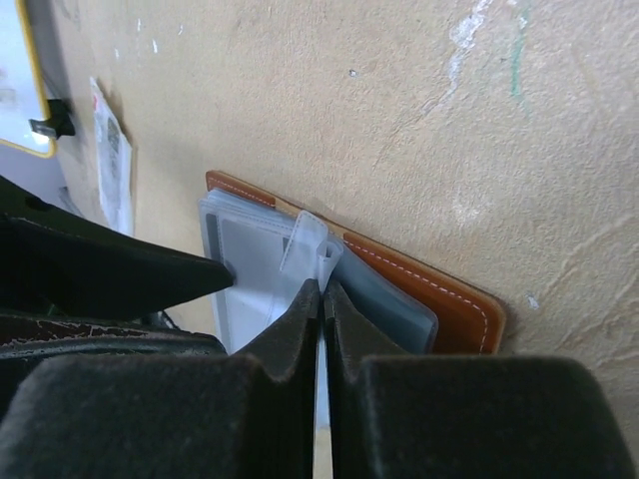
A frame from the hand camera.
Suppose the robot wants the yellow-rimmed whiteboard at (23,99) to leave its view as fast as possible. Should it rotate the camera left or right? right
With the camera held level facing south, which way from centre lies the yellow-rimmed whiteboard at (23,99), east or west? east
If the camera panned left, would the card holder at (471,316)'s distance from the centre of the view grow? yes
